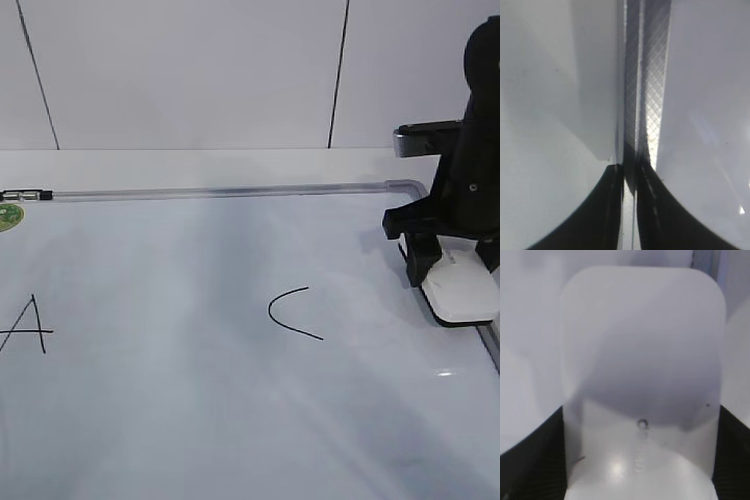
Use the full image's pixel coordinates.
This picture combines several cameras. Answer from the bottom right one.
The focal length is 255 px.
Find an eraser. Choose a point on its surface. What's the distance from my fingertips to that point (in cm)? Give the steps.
Where the fingertips would meet: at (640, 418), depth ≈ 12.1 cm
Eraser: at (641, 355), depth ≈ 9.4 cm
Forward = object depth - fingertip depth = 9.4 - 12.1 = -2.7 cm
Right of the fingertips ≈ 0.1 cm
Down from the fingertips ≈ -2.9 cm
Straight-line distance = √(forward² + right² + down²) = √((-2.7)² + 0.1² + (-2.9)²) = 4.0 cm
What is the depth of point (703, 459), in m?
0.106
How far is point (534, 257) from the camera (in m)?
0.129
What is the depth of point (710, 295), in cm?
9.2
